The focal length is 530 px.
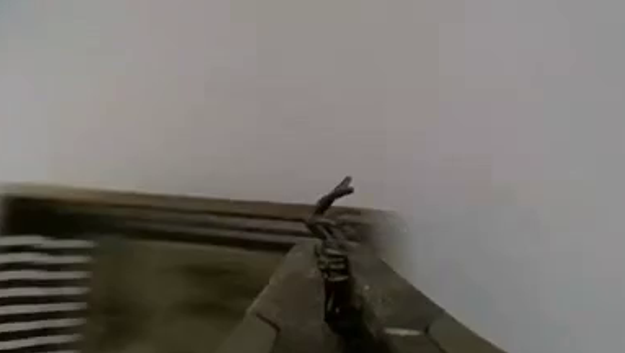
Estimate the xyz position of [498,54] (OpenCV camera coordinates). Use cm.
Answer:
(7.3, -4.8, 21.6)

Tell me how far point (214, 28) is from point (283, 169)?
0.074 metres

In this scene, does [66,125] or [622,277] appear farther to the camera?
[66,125]

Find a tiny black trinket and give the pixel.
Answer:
[330,203]

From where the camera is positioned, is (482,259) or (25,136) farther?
(25,136)

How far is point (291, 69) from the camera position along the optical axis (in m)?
0.231

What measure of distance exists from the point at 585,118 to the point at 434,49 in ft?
0.205

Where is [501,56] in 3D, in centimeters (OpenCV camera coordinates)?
(7.5, -4.8, 21.5)

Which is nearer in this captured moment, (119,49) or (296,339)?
(296,339)

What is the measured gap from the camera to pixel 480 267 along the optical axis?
0.671 ft

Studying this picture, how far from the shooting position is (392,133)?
219 mm

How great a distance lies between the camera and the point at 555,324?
19.7 cm

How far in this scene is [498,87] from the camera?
214mm

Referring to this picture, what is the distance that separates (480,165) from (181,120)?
12.9 cm

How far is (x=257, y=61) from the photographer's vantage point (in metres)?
0.235

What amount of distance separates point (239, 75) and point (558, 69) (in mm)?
130

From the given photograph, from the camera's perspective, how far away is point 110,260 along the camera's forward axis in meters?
0.216

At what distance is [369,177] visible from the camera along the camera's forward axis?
8.57 inches
